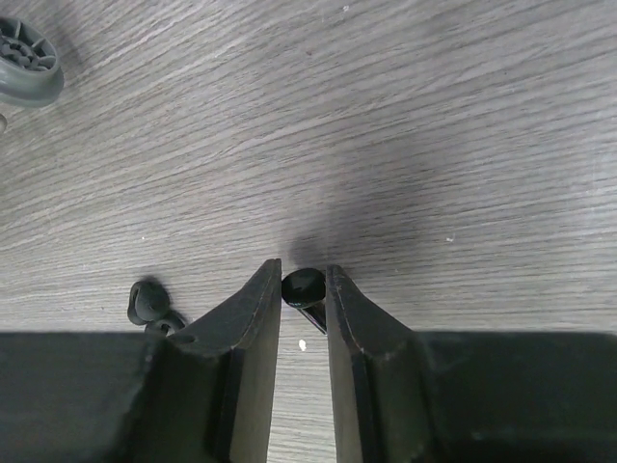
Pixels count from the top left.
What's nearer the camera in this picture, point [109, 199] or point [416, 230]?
point [416, 230]
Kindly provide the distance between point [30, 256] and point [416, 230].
about 24.1 cm
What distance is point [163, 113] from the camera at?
about 16.0 cm
